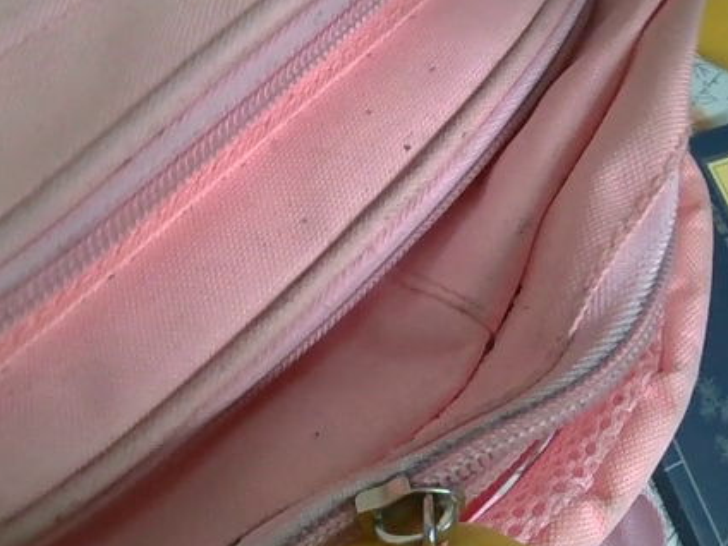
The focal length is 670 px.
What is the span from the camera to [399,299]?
0.130 meters

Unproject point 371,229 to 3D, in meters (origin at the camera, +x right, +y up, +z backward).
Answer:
(0.002, 0.008, -0.123)

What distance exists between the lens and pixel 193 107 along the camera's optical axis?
0.123 metres

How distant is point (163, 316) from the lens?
0.118 metres

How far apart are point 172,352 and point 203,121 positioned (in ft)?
0.136

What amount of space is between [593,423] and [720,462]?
0.144 m

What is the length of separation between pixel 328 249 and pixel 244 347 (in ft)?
0.075

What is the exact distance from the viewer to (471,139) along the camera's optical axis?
127 mm

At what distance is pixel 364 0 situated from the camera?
0.429 feet

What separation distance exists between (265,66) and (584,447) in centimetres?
9.0

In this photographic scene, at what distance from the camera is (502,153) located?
0.130 meters

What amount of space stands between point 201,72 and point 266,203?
26 mm

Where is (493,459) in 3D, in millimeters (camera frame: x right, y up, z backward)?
(19, -27, -95)

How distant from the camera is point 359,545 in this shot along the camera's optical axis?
84mm

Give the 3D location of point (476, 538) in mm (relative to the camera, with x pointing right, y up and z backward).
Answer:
(15, -34, -83)

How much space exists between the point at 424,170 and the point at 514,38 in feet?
0.107

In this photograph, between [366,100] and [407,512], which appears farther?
[366,100]

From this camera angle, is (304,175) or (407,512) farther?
(304,175)

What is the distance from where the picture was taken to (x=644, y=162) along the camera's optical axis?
111 millimetres

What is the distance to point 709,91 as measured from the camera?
310mm
